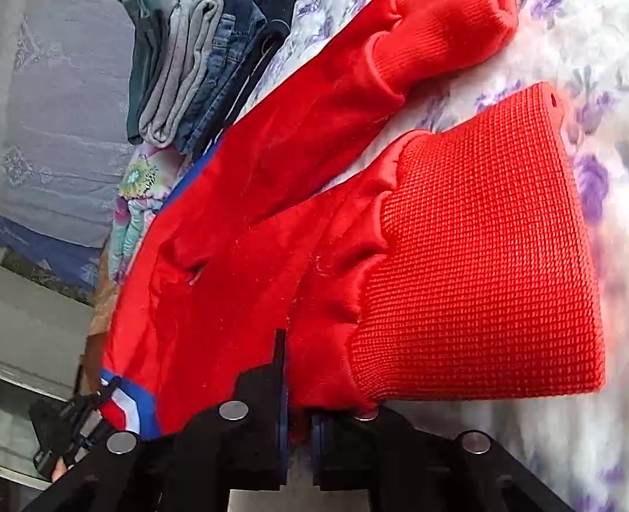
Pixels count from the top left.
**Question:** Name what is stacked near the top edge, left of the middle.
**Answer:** Folded clothes

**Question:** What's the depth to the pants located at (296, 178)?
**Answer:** 6.5 in

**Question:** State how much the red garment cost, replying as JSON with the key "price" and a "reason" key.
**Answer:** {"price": null, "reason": "The price can't be told from the photo."}

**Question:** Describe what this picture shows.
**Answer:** A black gripper is at a red garment with ribbed ends lying on a floral sheet, with a stack of folded clothes behind it and another black gripper at the left.

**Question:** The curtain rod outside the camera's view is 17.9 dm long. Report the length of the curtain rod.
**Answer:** The curtain rod is 17.9 dm long.

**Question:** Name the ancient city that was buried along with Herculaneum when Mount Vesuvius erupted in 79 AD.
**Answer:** Pompeii

